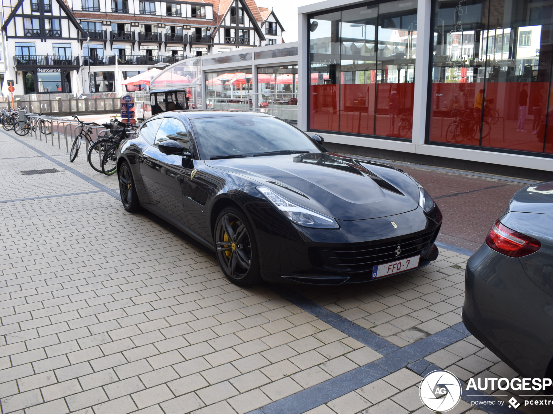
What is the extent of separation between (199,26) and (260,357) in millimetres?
76497

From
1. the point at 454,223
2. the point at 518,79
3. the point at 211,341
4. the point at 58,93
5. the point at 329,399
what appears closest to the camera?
the point at 329,399

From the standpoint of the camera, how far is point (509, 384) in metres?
3.01

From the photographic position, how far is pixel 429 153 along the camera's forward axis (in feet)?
38.5

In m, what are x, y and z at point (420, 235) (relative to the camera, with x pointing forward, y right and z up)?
(4.20, 1.21, -0.24)

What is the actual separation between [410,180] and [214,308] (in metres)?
2.29

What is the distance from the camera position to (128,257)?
17.8ft

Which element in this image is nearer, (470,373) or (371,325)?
(470,373)

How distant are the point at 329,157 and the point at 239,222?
1.57 meters

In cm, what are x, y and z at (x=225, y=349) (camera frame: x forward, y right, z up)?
(345, -36, -99)

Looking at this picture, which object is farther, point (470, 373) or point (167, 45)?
point (167, 45)

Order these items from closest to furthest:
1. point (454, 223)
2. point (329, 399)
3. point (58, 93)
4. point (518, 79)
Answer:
point (329, 399)
point (454, 223)
point (518, 79)
point (58, 93)

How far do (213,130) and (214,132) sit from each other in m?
0.04

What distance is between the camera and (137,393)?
2.93 metres

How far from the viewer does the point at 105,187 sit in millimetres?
9598

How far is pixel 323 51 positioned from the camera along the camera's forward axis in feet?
48.8

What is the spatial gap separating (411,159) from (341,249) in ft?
30.1

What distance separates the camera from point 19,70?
2377 inches

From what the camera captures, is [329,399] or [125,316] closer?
[329,399]

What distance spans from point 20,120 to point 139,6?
5187cm

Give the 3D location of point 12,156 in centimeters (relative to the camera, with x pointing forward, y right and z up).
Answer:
(1491, -804, 153)

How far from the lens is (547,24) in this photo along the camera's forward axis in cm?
957

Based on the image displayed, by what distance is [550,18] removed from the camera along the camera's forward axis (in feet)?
31.2
